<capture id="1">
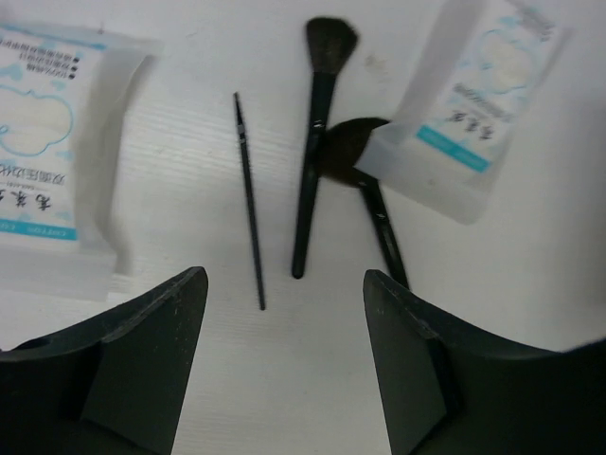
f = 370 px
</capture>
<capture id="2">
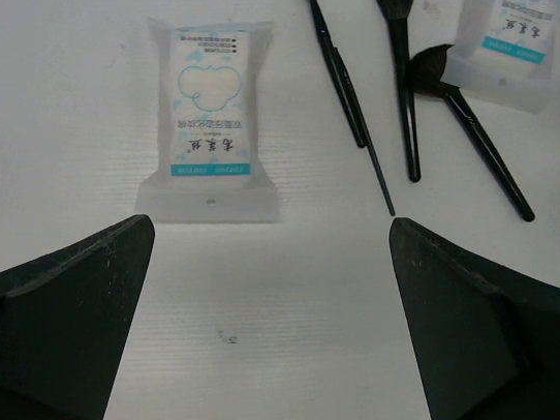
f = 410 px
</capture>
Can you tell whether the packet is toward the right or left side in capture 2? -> right
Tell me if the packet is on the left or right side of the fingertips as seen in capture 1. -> left
